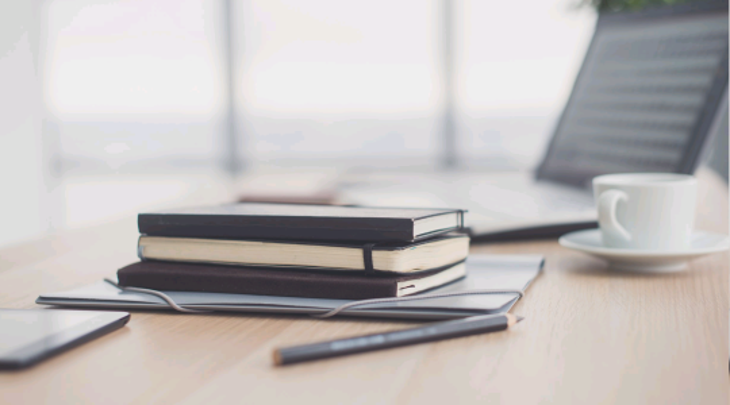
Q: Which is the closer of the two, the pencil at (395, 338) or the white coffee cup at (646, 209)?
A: The pencil
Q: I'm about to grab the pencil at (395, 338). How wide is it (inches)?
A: 0.3 inches
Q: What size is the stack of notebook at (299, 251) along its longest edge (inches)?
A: 9.5 inches
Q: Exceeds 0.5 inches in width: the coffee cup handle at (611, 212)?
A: Yes
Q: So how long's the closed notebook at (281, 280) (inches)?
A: 9.4 inches
